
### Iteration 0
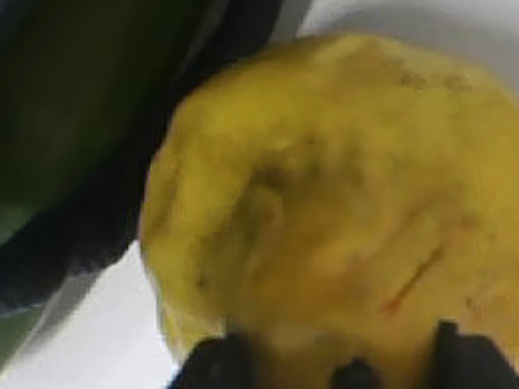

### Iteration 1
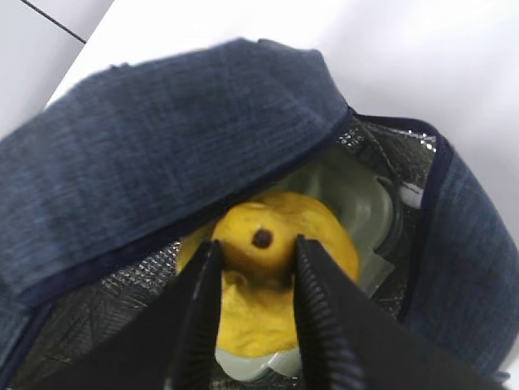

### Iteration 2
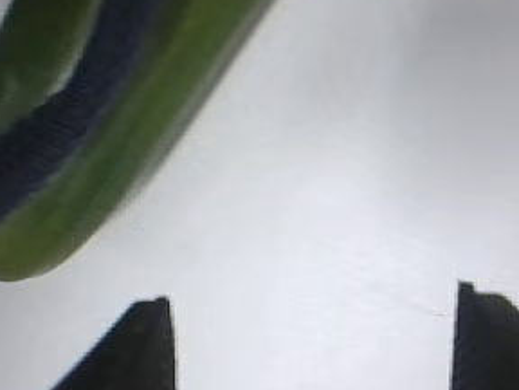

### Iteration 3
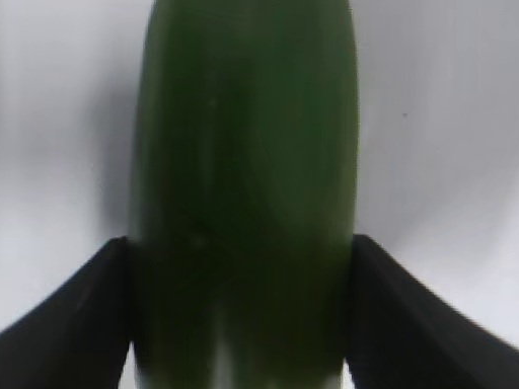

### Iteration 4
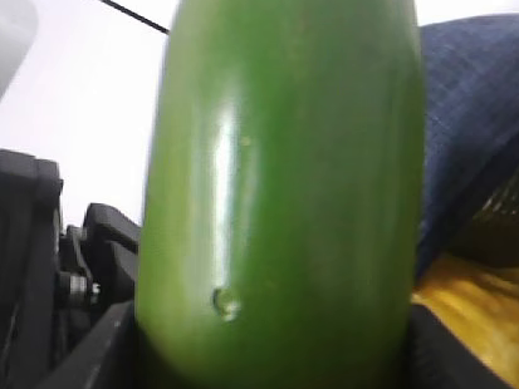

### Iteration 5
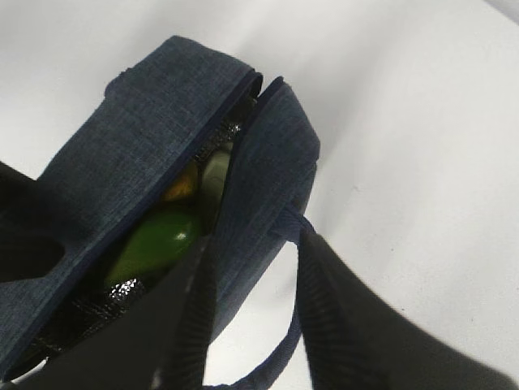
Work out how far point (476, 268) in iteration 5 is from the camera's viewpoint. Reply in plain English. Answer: 16.0 in.
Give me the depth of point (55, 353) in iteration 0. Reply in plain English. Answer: I'd say 9.0 in.
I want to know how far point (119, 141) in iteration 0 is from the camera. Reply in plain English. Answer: Its depth is about 7.1 in.
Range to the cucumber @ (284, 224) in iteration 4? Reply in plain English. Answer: 3.3 in, roughly.
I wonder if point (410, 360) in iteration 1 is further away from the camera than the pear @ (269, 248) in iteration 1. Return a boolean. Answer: false
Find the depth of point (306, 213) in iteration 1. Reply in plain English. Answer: Somewhere near 5.3 in.
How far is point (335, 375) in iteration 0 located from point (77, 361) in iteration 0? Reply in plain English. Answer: Just about 4.7 in.
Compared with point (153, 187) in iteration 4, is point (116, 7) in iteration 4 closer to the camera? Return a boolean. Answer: false
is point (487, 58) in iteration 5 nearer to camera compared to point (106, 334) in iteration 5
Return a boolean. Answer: false
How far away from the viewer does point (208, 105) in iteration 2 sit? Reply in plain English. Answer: It's roughly 8.9 in from the lens.
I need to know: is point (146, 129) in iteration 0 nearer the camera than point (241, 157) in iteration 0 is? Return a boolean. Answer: false
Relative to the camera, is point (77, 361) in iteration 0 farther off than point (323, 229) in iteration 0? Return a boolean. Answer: true
